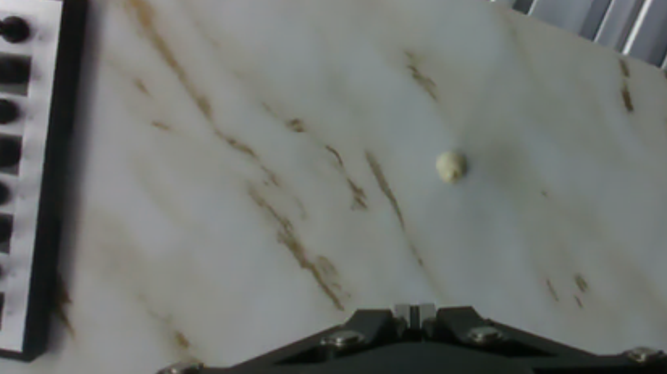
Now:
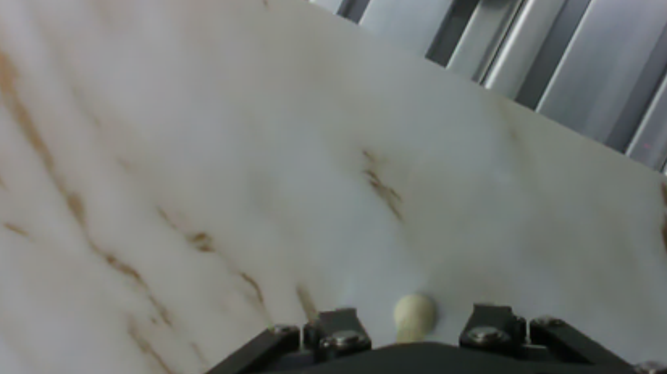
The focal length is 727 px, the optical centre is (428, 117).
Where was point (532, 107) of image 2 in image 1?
[525, 12]
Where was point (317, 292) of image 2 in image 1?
[381, 156]
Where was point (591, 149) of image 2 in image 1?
[569, 39]
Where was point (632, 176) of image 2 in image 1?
[599, 56]
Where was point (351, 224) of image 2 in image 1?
[401, 105]
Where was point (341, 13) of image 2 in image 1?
out of view
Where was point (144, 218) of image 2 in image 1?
[253, 111]
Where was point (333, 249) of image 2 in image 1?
[389, 123]
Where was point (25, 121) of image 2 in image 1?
[162, 47]
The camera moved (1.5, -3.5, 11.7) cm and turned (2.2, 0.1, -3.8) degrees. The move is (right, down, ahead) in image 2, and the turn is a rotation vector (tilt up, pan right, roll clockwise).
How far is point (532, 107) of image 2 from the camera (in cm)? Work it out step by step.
Match in image 1: (525, 12)
Lens distortion: small
With the camera's turn undone = (525, 12) rotated by (-2.2, -0.1, 3.8) degrees = (529, 47)
Disparity in y = 47 - 107 = -60 px
Pixels from centre = 47 - 117 = -70 px
Depth = (focal length · move down - pixels from centre · move ahead) / disparity = (727 · (-3.5) - (-70) · 11.7) / (-60) = (-2544.5 - (-819)) / (-60) = -1725.5 / (-60) = 28.8 cm
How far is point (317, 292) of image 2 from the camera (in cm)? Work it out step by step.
Match in image 1: (381, 156)
Lens distortion: small
With the camera's turn undone = (381, 156) rotated by (-2.2, -0.1, 3.8) degrees = (376, 181)
Disparity in y = 181 - 292 = -111 px
Pixels from centre = 181 - 117 = 64 px
Depth = (focal length · move down - pixels from centre · move ahead) / disparity = (727 · (-3.5) - 64 · 11.7) / (-111) = (-2544.5 - 748.8) / (-111) = -3293.3 / (-111) = 29.7 cm
